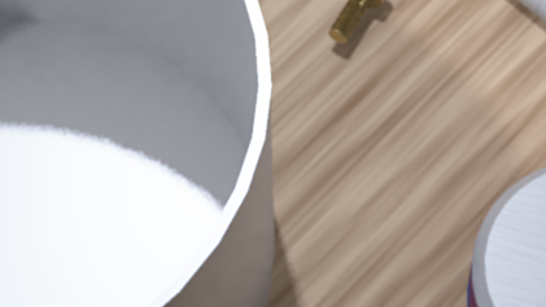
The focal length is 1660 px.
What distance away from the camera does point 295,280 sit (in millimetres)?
577

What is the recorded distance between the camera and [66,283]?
57.5 cm

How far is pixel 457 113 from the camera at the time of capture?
0.606 meters

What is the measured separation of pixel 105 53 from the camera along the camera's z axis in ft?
2.028

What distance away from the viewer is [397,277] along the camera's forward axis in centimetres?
57.6
